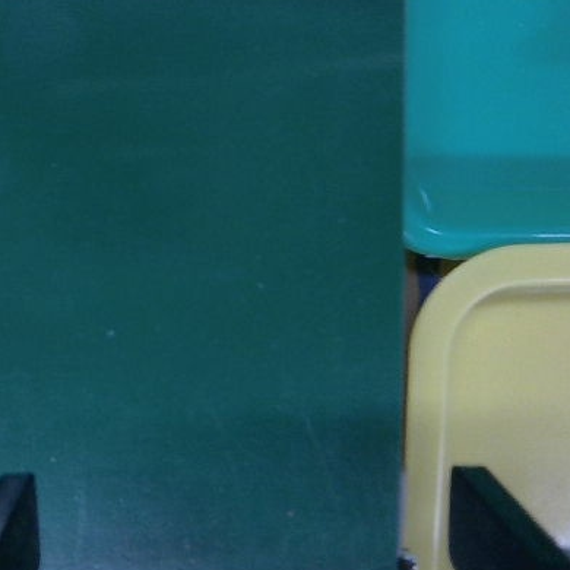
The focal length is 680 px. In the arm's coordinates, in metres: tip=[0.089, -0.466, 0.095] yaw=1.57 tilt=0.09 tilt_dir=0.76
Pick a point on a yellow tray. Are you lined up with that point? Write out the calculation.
Yellow tray: at (531, 347)
Going straight down, the gripper lands at: (224, 432)
Error right in the picture ≈ 0.129 m
Error up in the picture ≈ -0.002 m
Picture right, in the arm's axes = (cos(yaw), sin(yaw)) = (cos(1.57), sin(1.57)) = (0.001, 1.000)
Picture up, in the arm's axes = (-sin(yaw), cos(yaw)) = (-1.000, 0.001)
Move = error right × picture right + error up × picture up = 0.129 × (0.001, 1.000) + (-0.002) × (-1.000, 0.001) = (0.002, 0.129) m
Target = tip + move = (0.089, -0.466) + (0.002, 0.129) = (0.091, -0.337) m
Distance to move = √(0.002² + 0.129²) = 0.129 m
Lined up (within 0.02 m)? 0.129 ≥ 0.02, so no
